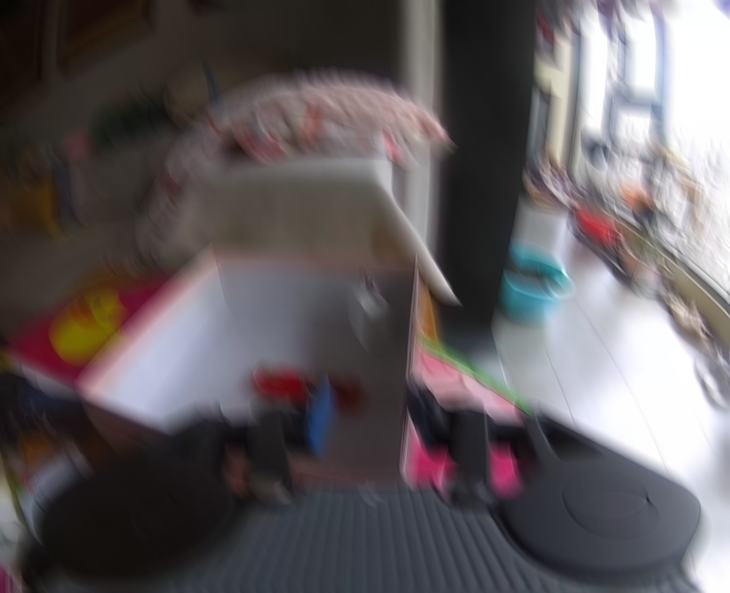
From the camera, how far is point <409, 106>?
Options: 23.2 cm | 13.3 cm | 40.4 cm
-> 40.4 cm
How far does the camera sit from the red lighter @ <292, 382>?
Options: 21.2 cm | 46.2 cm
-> 21.2 cm
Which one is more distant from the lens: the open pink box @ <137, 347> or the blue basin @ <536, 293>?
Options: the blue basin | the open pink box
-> the blue basin
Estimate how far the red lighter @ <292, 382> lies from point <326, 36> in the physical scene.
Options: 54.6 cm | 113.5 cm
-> 113.5 cm
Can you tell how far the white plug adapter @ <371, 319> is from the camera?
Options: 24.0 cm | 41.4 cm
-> 24.0 cm
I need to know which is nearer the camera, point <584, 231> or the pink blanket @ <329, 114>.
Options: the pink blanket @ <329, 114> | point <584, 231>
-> the pink blanket @ <329, 114>
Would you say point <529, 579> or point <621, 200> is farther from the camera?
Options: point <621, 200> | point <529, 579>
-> point <621, 200>
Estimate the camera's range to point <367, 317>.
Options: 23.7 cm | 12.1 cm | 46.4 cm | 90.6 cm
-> 23.7 cm
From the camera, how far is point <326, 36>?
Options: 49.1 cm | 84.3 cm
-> 84.3 cm
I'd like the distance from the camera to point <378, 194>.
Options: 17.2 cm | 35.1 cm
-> 35.1 cm
